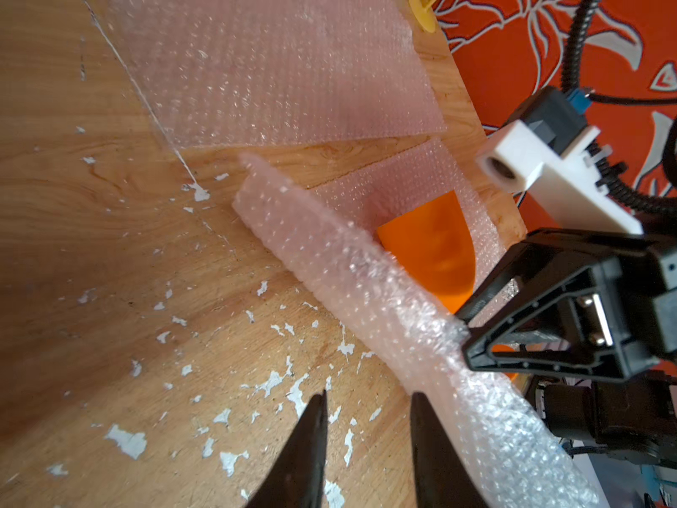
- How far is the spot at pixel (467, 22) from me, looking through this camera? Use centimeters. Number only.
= 58.8
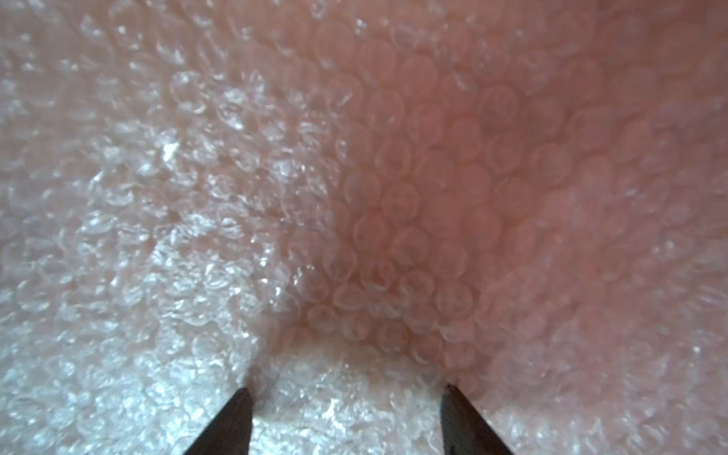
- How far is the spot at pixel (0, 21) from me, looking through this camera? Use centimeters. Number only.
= 7.5
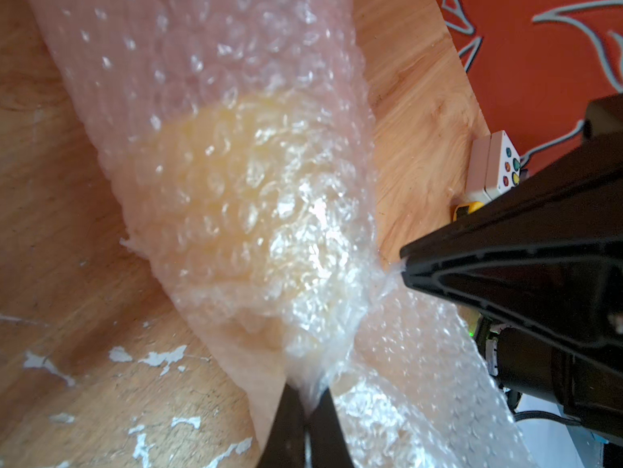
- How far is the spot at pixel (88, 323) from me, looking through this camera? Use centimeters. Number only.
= 11.8
